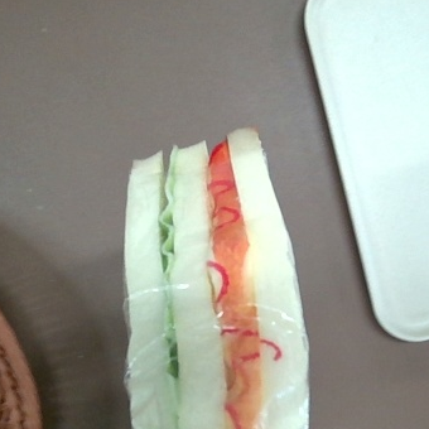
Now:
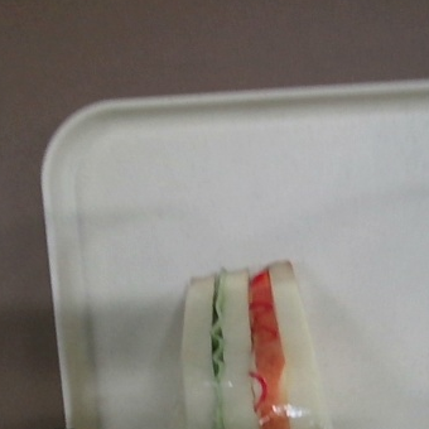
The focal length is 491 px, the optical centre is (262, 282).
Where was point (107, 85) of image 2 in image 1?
out of view
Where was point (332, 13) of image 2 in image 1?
out of view
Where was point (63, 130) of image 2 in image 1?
out of view
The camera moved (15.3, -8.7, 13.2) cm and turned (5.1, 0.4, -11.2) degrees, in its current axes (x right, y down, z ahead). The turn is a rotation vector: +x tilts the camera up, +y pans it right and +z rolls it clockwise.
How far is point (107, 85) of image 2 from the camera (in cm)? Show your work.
Match in image 1: out of view, so can't triangulate
Estimated depth ~ 21.8 cm
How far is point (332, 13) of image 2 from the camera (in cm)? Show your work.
Match in image 1: out of view, so can't triangulate
Estimated depth ~ 21.7 cm
